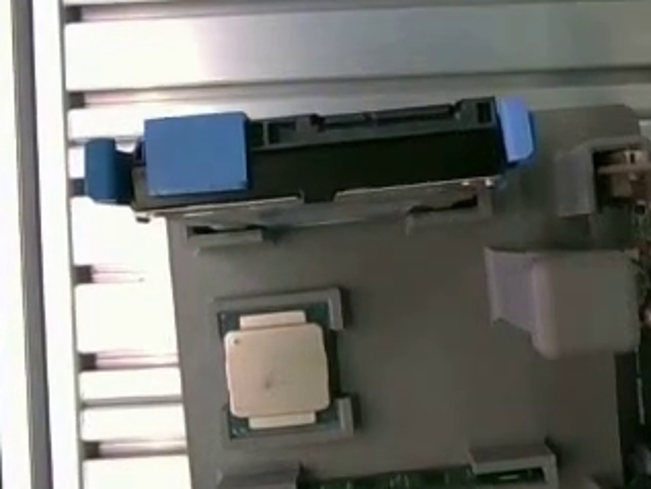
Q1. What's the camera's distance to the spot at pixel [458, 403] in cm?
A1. ~35.9 centimetres

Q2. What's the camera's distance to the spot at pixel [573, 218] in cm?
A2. ~35.7 centimetres

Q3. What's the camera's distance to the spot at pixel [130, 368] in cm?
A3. ~37.7 centimetres

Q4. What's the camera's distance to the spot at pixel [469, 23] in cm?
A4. ~36.8 centimetres

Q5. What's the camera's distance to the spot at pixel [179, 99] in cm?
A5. ~37.5 centimetres

